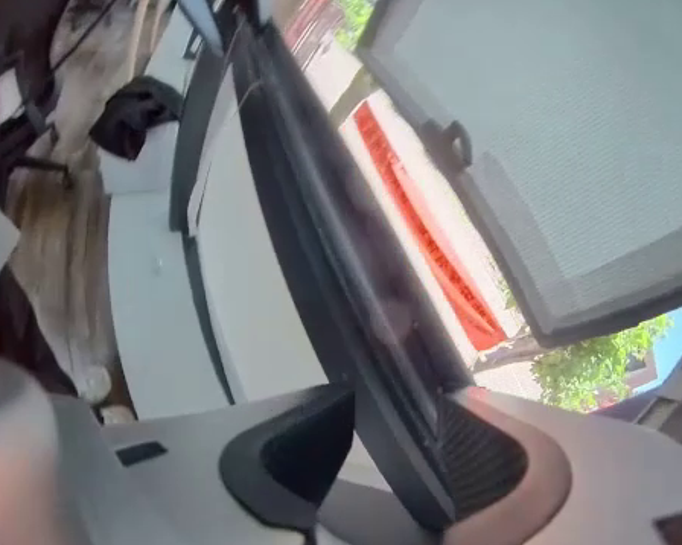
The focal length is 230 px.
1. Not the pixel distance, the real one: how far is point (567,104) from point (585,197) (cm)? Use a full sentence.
Measured in 3D, the distance from point (567,104) to point (585,197) is 13.6 centimeters.
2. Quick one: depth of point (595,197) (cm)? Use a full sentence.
The range from the camera to point (595,197) is 18.0 centimeters.
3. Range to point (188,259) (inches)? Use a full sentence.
Measured from the camera, point (188,259) is 34.6 inches away.
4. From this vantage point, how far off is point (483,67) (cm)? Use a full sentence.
The camera sees point (483,67) at a depth of 25.7 centimeters.
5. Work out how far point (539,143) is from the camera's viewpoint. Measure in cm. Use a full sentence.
In camera coordinates, point (539,143) has a depth of 22.9 centimeters.
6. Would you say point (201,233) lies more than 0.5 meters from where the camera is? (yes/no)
yes
